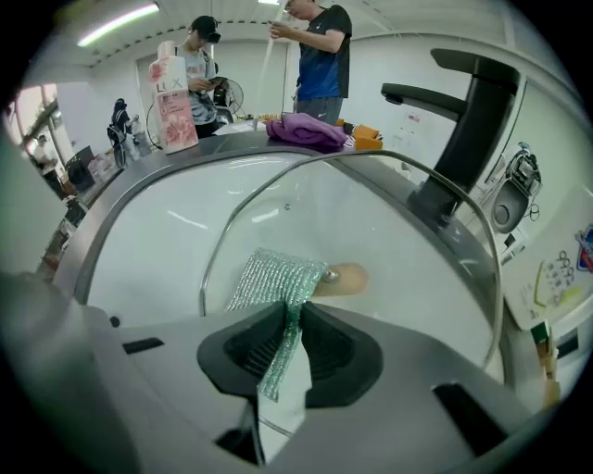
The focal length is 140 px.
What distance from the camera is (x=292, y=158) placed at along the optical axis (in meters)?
0.208

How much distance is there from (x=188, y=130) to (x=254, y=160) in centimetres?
16.0

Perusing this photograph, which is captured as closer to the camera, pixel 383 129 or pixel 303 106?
pixel 303 106

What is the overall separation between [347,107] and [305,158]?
367.1 cm

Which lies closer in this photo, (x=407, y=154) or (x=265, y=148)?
(x=265, y=148)

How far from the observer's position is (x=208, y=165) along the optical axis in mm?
173

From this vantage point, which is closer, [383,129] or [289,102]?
[383,129]

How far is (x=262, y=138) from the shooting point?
0.809 ft

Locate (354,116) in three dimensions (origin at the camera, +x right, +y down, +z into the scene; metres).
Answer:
(1.311, -2.530, 2.409)

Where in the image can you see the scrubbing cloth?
(275, 281)

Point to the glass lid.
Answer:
[394,231]

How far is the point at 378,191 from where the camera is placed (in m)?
0.143

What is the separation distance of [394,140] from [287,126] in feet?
7.999

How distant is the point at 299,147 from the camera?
0.215 meters

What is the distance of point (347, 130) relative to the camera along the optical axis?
8.895ft

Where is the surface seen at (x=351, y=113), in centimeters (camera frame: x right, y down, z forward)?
(126.7, -262.5, 242.6)

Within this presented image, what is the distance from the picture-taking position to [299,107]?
79.7 cm

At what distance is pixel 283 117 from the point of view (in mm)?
209

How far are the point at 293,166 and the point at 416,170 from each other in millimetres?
2655
